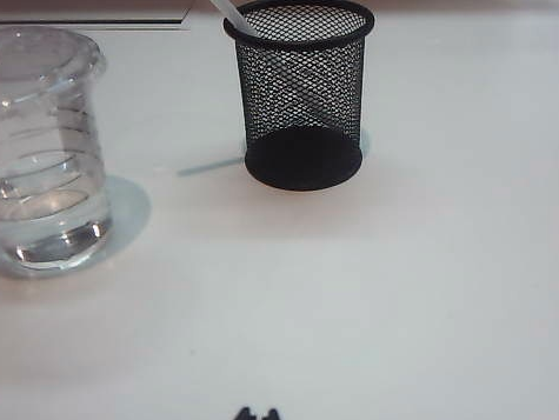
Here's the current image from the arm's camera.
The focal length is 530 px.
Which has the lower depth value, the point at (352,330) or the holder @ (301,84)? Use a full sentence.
Between the point at (352,330) and the holder @ (301,84), the lens is nearest to the point at (352,330).
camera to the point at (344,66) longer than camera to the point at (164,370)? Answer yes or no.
yes
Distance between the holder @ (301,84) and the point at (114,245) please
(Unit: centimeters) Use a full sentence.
The vector from the holder @ (301,84) to the point at (114,245) has a length of 14.7 centimetres.
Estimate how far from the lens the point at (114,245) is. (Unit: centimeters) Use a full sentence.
The camera sees the point at (114,245) at a depth of 31.9 centimetres.
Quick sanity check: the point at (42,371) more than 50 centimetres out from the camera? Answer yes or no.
no
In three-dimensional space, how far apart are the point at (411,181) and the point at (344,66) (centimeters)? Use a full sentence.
Measured point to point, the point at (411,181) and the point at (344,66) are 9.1 centimetres apart.
